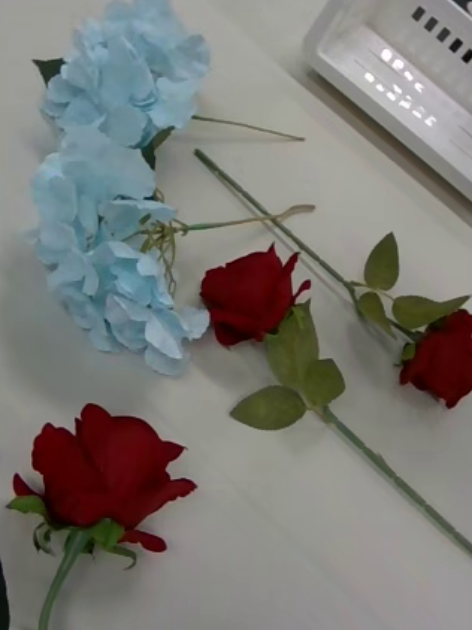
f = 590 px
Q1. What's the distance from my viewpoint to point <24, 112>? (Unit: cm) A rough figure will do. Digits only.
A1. 49

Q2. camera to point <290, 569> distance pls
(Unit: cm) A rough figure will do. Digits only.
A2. 40

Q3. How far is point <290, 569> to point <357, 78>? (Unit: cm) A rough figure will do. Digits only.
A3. 63

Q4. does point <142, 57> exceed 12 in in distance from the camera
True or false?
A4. True

